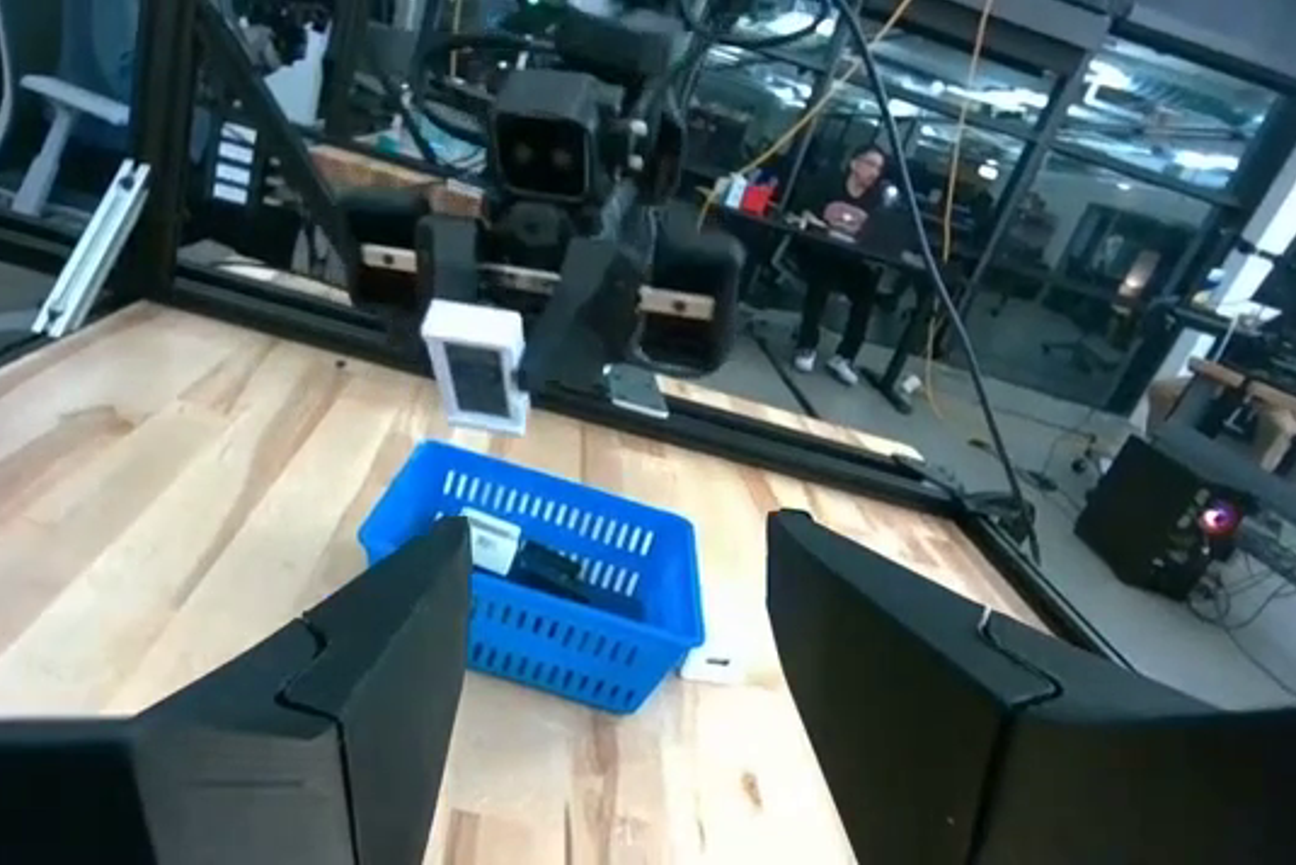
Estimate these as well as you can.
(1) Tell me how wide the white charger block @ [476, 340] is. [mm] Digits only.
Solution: 32
